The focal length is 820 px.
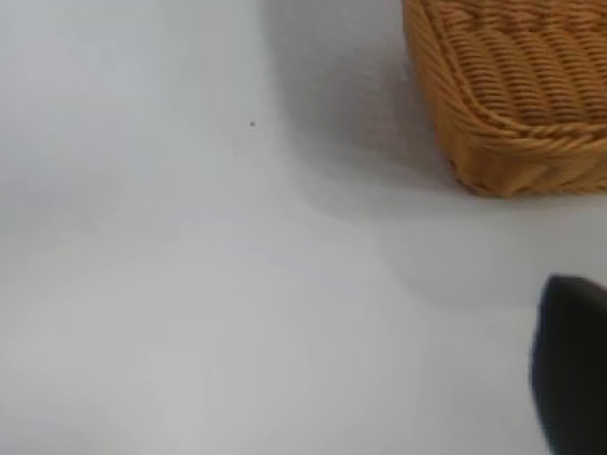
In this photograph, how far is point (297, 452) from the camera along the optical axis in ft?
1.20

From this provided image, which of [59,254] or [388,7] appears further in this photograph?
[388,7]

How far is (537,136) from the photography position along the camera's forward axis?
1.232ft

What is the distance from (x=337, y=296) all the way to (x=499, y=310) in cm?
8.1

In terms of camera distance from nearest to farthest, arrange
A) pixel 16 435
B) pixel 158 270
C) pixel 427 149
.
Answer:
1. pixel 16 435
2. pixel 158 270
3. pixel 427 149

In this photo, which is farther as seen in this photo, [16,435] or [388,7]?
[388,7]

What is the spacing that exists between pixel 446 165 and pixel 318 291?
4.72 inches

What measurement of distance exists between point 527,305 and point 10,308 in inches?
10.03

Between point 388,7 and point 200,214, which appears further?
point 388,7

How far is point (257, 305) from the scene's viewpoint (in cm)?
40.9

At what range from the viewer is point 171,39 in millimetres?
521

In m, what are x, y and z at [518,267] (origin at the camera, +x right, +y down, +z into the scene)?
(0.112, 0.020, 0.442)

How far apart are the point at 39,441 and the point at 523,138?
0.25 metres

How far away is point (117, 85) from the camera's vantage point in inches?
19.36

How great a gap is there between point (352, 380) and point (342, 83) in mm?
203

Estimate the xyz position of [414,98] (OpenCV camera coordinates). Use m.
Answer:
(0.069, -0.081, 0.513)

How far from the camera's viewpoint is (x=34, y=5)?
1.724 feet

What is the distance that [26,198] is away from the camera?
43.2 cm

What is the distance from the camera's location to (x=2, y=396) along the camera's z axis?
365mm

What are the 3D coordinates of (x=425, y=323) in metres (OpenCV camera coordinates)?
(0.060, 0.047, 0.415)

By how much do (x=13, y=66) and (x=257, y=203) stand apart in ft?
0.59

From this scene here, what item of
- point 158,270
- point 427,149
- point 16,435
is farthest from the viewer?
point 427,149

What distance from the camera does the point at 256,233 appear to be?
0.44m
